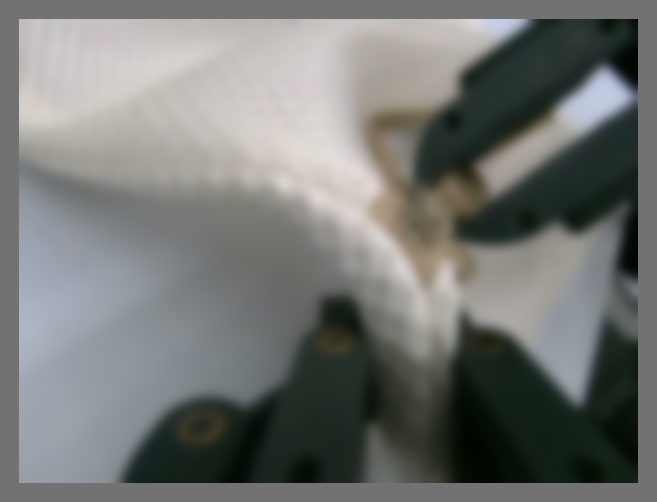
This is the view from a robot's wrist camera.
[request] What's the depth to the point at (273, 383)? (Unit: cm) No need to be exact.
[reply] Approximately 10 cm
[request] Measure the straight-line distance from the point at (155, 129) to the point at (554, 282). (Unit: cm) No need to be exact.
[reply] Approximately 16 cm
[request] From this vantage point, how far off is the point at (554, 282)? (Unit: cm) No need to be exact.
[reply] Approximately 18 cm
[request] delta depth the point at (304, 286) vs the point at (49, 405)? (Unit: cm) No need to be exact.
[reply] Approximately 4 cm
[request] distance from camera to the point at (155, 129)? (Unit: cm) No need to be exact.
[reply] Approximately 8 cm
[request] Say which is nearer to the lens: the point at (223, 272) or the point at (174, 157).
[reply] The point at (174, 157)
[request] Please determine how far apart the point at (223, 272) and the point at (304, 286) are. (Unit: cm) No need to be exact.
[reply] Approximately 2 cm
